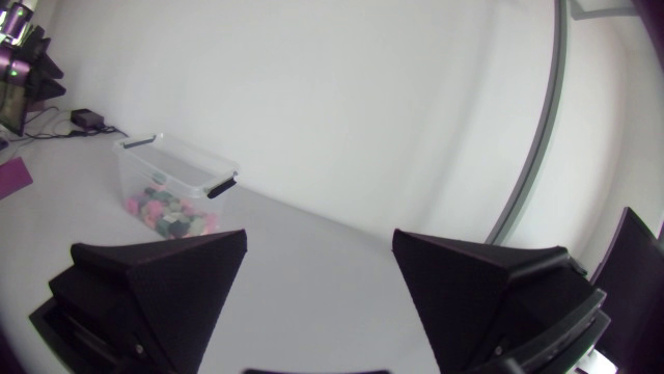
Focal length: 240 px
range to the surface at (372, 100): 71 centimetres
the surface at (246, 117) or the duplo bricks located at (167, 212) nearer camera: the duplo bricks located at (167, 212)
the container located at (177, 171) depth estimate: 53 centimetres
